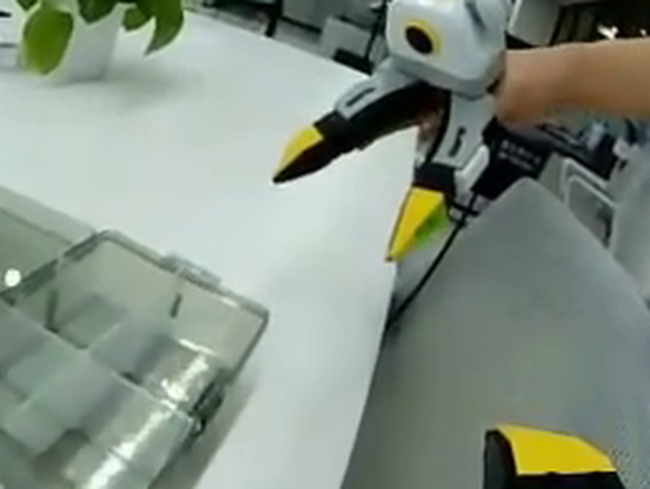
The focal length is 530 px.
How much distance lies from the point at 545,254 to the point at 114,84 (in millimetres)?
637

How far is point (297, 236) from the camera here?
507mm

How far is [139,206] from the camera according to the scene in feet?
1.426

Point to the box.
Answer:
(96,374)

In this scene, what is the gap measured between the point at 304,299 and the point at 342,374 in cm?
8.3

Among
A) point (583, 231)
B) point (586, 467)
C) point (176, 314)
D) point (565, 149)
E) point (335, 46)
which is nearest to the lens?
point (586, 467)

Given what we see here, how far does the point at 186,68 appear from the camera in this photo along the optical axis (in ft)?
3.135

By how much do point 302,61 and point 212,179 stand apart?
1166 millimetres

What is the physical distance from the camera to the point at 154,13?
0.639 metres

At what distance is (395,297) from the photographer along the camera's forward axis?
1.609ft

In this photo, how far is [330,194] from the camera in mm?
639

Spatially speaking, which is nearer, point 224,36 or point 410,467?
point 410,467

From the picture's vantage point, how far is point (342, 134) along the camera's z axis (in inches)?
14.36

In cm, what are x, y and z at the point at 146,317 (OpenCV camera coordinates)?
(-10.9, 4.6, 31.3)

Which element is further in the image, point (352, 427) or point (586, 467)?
point (352, 427)

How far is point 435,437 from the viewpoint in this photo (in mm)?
297

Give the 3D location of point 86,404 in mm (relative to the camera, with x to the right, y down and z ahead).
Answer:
(-108, 78, 222)

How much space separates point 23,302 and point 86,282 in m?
0.056
